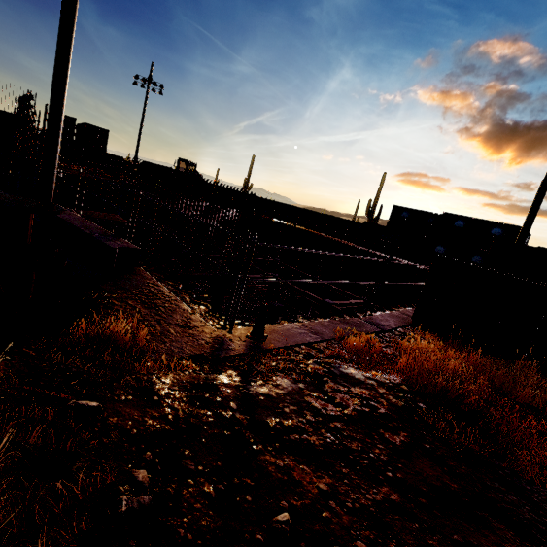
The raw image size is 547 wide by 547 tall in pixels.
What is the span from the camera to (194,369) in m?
3.24

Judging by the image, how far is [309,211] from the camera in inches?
1440

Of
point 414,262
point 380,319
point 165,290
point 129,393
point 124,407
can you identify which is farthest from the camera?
point 414,262

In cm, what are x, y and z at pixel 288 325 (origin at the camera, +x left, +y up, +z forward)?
(-23, -86, 507)

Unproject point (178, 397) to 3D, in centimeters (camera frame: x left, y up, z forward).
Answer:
(82, -107, 266)

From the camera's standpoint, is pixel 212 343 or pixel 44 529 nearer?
pixel 44 529

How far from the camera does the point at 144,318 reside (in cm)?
395

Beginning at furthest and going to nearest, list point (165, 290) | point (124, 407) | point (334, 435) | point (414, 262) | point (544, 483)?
point (414, 262) > point (165, 290) > point (544, 483) > point (334, 435) > point (124, 407)

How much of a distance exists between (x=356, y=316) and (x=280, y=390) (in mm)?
4076

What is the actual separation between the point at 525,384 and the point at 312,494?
4.55 m

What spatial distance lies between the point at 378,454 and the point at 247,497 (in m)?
1.31

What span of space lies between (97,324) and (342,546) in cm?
303

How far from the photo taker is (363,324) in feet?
20.5

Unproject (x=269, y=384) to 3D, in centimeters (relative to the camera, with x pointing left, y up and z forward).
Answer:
(5, -118, 334)

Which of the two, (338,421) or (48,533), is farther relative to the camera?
(338,421)

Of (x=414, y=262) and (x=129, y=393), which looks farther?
(x=414, y=262)

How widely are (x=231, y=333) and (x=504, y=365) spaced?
485cm

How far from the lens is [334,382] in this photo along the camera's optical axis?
12.2 ft

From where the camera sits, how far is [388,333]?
20.9 ft

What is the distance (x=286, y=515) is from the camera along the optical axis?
1921 millimetres

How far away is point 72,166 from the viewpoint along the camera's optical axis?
98.4 ft

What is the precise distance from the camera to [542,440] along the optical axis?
11.8 ft

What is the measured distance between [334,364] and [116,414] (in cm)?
275
